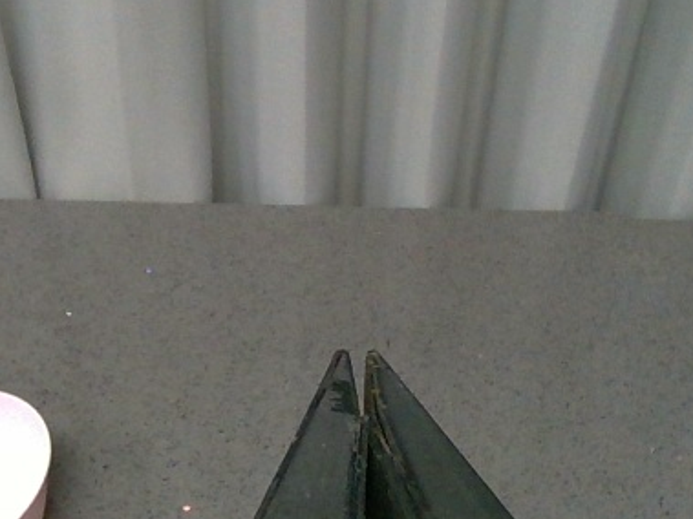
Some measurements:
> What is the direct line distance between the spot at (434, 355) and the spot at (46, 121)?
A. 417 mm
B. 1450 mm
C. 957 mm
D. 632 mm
A.
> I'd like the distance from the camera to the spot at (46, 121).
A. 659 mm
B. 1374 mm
A.
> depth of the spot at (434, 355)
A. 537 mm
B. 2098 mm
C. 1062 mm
A.
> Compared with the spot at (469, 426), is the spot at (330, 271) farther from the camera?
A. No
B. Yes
B.
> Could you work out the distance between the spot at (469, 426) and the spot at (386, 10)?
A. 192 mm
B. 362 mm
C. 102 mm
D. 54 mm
B.
